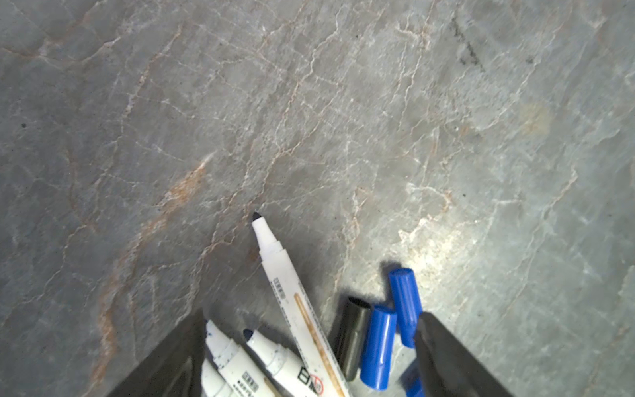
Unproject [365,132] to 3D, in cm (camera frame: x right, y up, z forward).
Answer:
(2.7, 3.5, 15.2)

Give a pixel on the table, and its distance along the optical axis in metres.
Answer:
[289,87], 0.146 metres

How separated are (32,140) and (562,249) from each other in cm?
29.8

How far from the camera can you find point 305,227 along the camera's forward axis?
0.148 metres

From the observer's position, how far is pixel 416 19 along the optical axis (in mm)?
156

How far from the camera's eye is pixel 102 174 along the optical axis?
0.442 ft

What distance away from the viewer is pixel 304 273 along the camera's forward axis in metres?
0.148

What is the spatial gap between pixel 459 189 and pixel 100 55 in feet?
0.690

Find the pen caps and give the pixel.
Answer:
(378, 344)

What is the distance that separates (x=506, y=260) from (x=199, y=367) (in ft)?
0.537

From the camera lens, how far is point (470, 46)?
6.30 inches

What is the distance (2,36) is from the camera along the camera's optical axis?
12.8 cm

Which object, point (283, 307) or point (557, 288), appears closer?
point (283, 307)

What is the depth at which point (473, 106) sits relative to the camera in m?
0.160

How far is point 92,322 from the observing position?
0.134 meters

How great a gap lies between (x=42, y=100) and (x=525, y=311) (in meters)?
0.285

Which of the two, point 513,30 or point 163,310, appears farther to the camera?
point 513,30

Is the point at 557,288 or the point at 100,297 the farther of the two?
the point at 557,288

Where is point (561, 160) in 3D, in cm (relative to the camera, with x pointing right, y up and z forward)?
(14.4, 2.2, 16.7)
